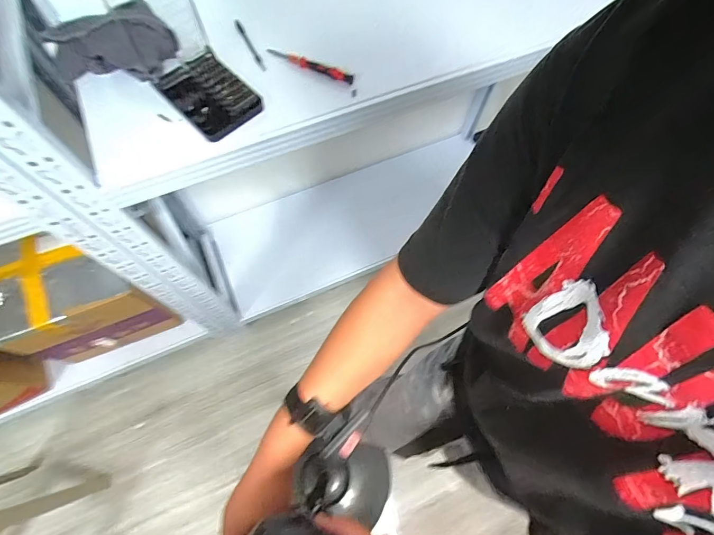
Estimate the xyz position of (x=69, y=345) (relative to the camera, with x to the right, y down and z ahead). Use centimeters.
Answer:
(-81.1, 22.0, 105.8)

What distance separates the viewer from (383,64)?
1.190 meters

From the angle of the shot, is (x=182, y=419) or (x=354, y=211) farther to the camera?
(x=354, y=211)

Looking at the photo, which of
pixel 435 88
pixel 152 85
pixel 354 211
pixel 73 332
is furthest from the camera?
pixel 354 211

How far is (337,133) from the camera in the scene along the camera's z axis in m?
0.641

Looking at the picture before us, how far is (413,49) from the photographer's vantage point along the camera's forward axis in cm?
120.7

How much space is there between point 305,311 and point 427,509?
2.456ft

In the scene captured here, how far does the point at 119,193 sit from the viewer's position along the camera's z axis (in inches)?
21.95

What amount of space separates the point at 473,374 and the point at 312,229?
116.7cm

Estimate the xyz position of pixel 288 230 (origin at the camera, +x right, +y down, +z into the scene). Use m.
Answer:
(-0.271, -0.148, 1.486)

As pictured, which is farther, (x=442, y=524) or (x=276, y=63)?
(x=442, y=524)

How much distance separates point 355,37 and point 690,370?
1074 millimetres

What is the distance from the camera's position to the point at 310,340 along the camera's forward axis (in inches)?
52.94

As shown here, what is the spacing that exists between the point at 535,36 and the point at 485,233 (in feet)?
4.929

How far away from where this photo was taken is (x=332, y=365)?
0.395 metres

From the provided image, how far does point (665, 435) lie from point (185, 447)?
4.325 feet

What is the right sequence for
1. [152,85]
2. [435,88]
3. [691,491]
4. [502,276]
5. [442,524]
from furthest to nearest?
[442,524], [435,88], [152,85], [502,276], [691,491]

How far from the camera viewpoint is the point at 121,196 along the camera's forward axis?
56.4 cm

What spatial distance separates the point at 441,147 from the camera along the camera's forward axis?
1532 mm

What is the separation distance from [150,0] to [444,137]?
115.4cm

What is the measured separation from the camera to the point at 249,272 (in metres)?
1.529

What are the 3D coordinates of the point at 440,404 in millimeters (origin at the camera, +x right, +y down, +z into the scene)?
(126, 205, 563)

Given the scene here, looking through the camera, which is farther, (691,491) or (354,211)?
(354,211)
